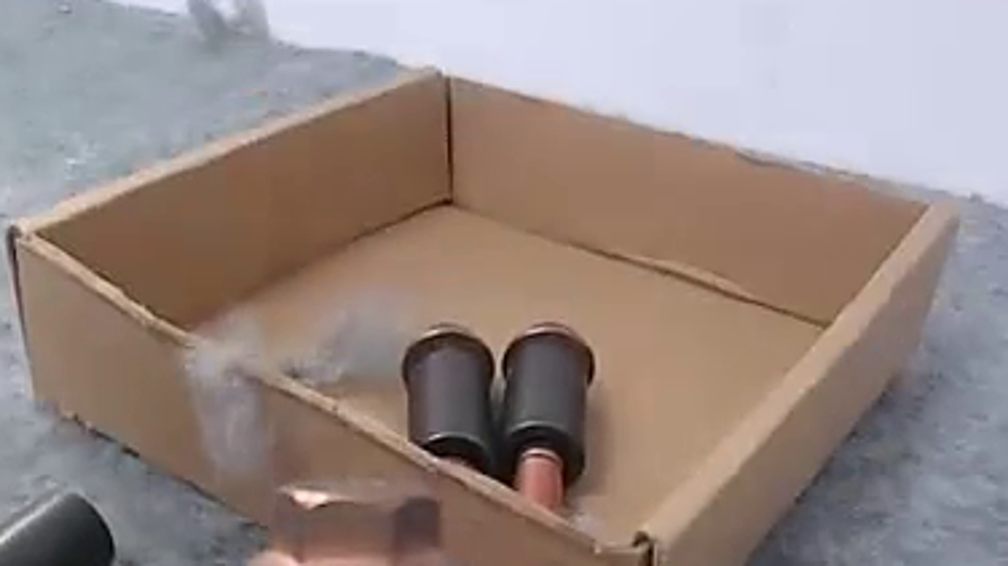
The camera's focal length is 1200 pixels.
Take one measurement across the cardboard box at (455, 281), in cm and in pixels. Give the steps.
Physical span ~ 15.0 cm
Opposite edges: (221, 142), (802, 487)
Span in pixels = sqrt((802 - 221)**2 + (487 - 142)**2) = 676 px
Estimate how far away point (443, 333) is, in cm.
25.5
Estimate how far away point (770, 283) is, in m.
0.305
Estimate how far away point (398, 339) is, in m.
0.289
